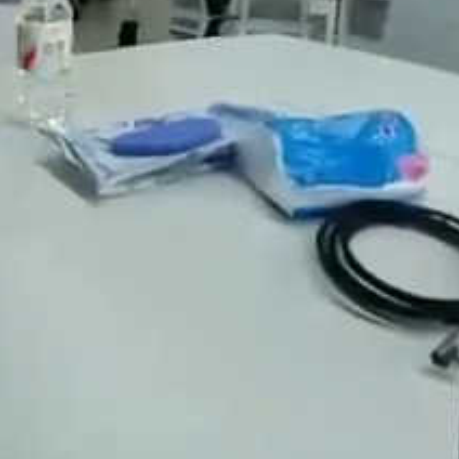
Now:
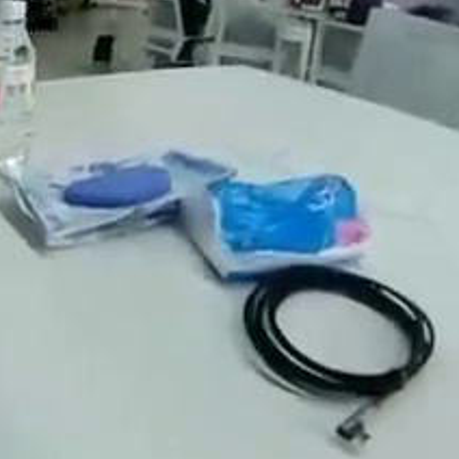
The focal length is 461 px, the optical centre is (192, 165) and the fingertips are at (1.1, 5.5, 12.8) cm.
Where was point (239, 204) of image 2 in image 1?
[299, 140]
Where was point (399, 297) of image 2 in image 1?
out of view
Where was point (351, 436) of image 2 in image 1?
[446, 362]
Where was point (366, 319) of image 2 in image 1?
[441, 250]
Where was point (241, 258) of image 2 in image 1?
[306, 193]
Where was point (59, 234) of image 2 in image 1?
[111, 182]
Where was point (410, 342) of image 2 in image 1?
out of view
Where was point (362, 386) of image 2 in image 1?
[447, 313]
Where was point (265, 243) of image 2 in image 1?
[328, 178]
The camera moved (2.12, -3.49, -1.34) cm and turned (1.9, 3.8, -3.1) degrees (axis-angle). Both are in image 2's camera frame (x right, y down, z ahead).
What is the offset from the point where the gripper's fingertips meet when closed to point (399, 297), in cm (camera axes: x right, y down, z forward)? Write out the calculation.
Same point in image 1: out of view, so can't triangulate
Depth by eye ≈ 31.1 cm
Right of the camera ≈ 15.5 cm
Down from the camera ≈ 9.9 cm
From the fingertips = (right, down, depth) - fingertips = (15.5, 9.9, 31.1) - (1.1, 5.5, 12.8) = (14.4, 4.4, 18.3) cm
Between the fingers? no
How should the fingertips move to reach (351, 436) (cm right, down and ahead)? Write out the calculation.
Same point in image 1: (446, 362)
Lens distortion: too large to triangulate
Depth by eye ≈ 20.8 cm
Right of the camera ≈ 8.6 cm
Down from the camera ≈ 14.7 cm
From the fingertips = (right, down, depth) - fingertips = (8.6, 14.7, 20.8) - (1.1, 5.5, 12.8) = (7.5, 9.2, 8.0) cm
Between the fingers? no
